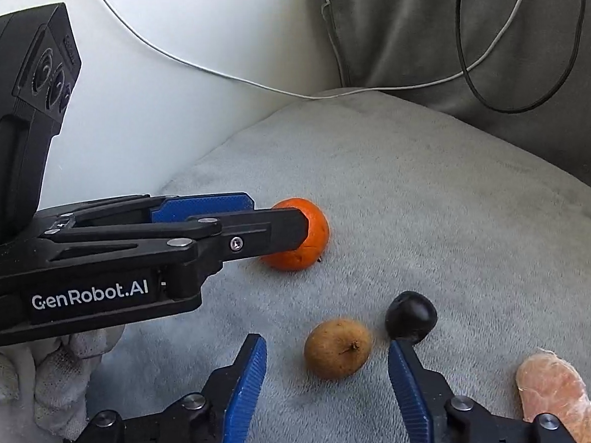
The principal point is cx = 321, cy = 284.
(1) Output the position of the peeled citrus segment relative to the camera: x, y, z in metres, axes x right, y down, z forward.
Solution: (0.095, 0.057, 0.085)
